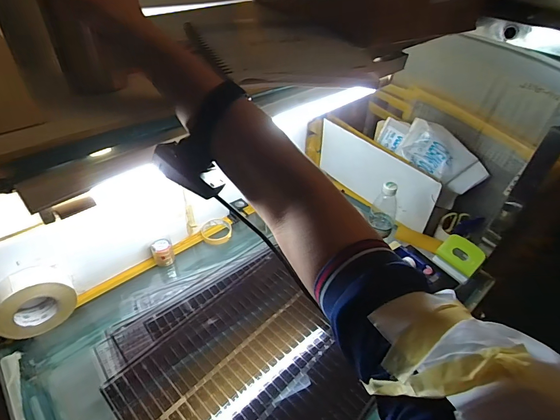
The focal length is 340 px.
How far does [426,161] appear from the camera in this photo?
928 millimetres

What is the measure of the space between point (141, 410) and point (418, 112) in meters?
1.014

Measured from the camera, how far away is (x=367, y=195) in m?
1.130

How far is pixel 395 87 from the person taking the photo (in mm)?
1071

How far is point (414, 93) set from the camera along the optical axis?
1.018 meters

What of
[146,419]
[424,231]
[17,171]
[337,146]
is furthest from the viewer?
[337,146]

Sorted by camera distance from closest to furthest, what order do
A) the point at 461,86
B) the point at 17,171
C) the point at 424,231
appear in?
the point at 17,171, the point at 461,86, the point at 424,231

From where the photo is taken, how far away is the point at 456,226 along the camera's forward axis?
102.1cm

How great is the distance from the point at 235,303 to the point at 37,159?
59.2 centimetres

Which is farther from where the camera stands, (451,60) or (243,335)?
(451,60)

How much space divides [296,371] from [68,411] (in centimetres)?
65.8

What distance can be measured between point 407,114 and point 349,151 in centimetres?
20.6

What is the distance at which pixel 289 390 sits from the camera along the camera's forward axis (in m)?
0.680

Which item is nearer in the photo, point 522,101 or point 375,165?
point 522,101

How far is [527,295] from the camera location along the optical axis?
1025 millimetres

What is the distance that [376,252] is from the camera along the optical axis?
0.266m

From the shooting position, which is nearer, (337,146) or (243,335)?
(243,335)

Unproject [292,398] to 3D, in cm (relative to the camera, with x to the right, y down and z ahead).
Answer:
(2.4, 36.6, 67.0)

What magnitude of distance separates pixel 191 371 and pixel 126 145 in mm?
523

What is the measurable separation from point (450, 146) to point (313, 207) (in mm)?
779

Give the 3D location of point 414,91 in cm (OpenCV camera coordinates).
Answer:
(39.7, -34.9, 102.0)

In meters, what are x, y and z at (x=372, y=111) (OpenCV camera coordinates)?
(0.316, -0.334, 1.175)

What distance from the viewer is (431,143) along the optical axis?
0.912 m
